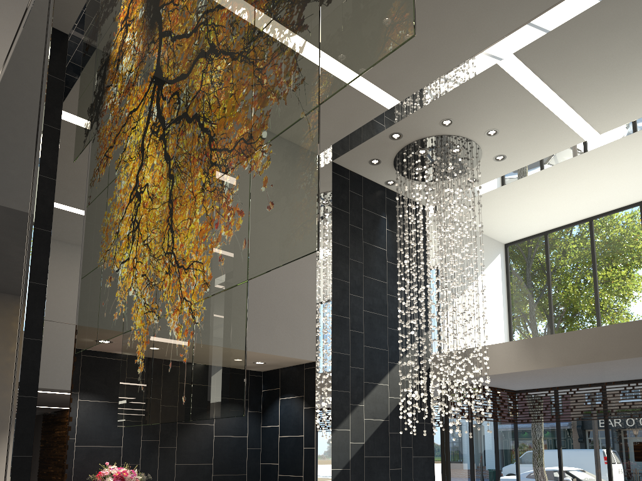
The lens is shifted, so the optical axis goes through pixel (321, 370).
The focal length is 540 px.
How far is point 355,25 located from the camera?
1.89 meters

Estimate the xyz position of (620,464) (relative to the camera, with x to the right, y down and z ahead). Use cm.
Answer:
(516, 162, 932)

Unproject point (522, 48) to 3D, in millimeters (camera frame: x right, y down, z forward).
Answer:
(2218, -3543, 5948)

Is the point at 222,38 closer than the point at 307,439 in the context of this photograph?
Yes

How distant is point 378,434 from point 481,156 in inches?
176

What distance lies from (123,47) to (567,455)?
30.9ft

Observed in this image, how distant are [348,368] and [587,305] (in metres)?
5.10

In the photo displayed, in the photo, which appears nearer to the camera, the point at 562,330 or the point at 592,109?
the point at 592,109

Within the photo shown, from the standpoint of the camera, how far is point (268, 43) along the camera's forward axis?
91.6 inches

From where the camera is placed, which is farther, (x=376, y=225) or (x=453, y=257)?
(x=376, y=225)

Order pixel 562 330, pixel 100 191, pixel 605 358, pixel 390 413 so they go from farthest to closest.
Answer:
pixel 562 330 → pixel 390 413 → pixel 605 358 → pixel 100 191

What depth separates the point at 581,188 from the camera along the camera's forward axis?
357 inches

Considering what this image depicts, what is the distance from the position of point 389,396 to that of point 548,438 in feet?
12.6

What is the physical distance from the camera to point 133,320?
3152 millimetres

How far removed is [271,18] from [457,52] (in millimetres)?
4533

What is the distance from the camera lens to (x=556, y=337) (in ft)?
26.3

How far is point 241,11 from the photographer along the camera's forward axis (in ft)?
8.35

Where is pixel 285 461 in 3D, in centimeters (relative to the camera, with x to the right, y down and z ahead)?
(-51, 133, 785)

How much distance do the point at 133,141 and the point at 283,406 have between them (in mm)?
5032

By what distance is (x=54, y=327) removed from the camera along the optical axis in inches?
211

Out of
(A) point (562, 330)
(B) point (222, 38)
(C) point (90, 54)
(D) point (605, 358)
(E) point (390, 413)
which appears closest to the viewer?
(B) point (222, 38)

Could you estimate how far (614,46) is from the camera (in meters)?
5.90

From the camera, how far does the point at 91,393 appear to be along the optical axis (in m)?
6.78
